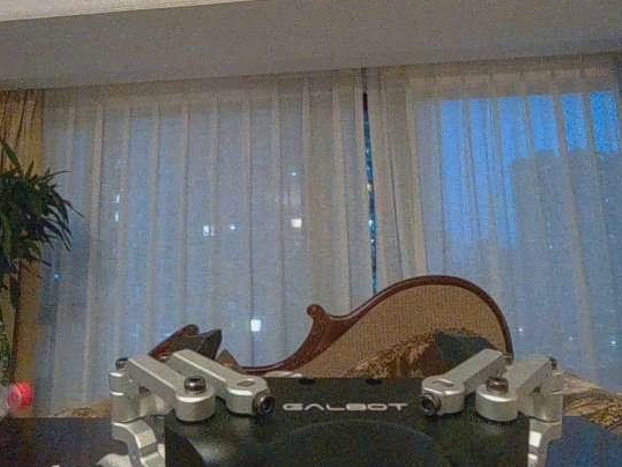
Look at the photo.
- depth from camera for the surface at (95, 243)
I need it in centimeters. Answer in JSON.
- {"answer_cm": 277.0}
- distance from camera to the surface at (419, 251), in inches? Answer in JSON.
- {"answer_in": 103.6}
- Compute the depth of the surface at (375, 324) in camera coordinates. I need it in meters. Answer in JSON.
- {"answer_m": 1.924}
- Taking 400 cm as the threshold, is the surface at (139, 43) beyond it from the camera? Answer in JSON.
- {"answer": false}
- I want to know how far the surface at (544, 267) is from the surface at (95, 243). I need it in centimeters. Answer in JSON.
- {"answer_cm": 266.3}
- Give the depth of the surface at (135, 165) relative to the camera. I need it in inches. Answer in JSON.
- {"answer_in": 111.4}
